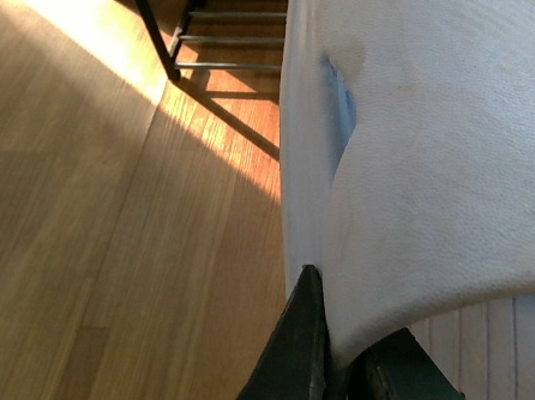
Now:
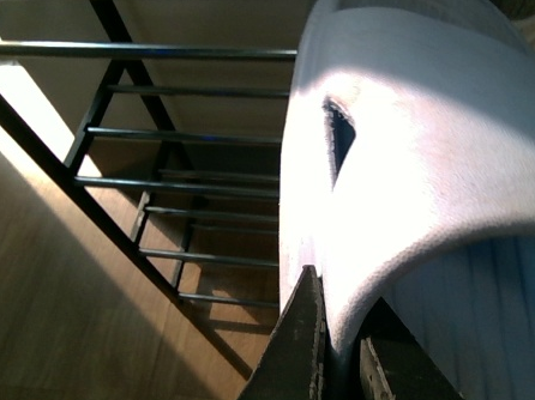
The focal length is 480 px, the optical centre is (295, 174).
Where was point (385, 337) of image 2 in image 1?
on the gripper
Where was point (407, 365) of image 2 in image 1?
on the gripper
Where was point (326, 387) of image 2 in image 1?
on the gripper
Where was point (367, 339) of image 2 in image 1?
on the gripper
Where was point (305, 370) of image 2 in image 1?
on the gripper
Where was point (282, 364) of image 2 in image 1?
on the gripper
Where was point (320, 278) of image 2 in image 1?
on the gripper
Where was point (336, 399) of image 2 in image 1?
on the gripper
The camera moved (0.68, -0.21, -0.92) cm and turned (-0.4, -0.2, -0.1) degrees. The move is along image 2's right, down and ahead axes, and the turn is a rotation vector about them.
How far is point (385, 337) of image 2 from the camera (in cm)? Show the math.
Match in image 1: it moves with the camera, so can't triangulate
Depth by eye ≈ 7.3 cm
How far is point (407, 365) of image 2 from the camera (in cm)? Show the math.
Match in image 1: it moves with the camera, so can't triangulate
Depth by eye ≈ 6.8 cm
